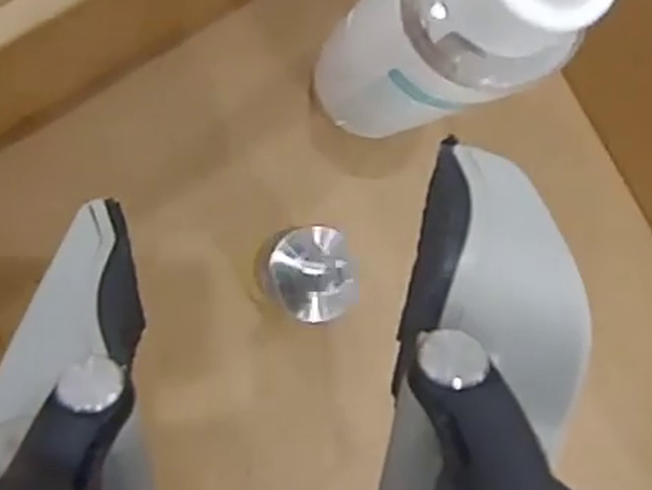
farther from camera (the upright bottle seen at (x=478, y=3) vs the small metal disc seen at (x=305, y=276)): the small metal disc
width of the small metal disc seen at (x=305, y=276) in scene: 1 in
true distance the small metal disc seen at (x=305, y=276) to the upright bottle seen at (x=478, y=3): 3 in
